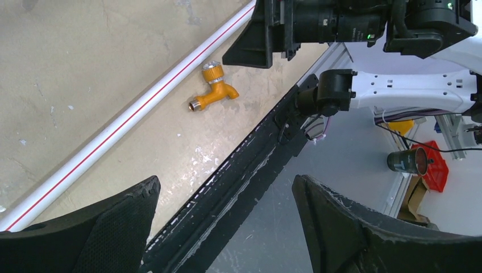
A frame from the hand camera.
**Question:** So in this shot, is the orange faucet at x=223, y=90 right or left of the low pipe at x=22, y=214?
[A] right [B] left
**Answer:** [A] right

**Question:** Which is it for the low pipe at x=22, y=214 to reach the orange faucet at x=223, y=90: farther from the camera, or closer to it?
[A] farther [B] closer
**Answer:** [A] farther

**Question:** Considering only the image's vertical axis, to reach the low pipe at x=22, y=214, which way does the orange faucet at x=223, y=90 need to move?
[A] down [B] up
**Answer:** [A] down

